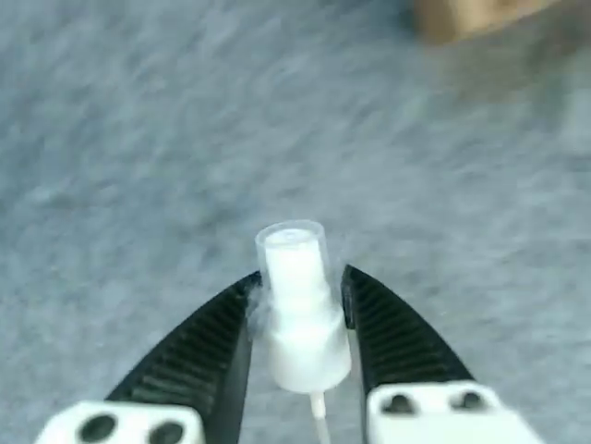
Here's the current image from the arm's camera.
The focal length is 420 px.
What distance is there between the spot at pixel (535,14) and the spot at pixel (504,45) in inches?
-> 0.5 inches
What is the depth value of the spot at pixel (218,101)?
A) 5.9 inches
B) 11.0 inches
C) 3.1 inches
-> A
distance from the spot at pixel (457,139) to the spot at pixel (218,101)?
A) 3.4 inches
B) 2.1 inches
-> A
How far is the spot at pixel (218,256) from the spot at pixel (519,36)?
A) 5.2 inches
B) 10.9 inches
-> A
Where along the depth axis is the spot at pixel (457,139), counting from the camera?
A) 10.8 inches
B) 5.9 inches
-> B
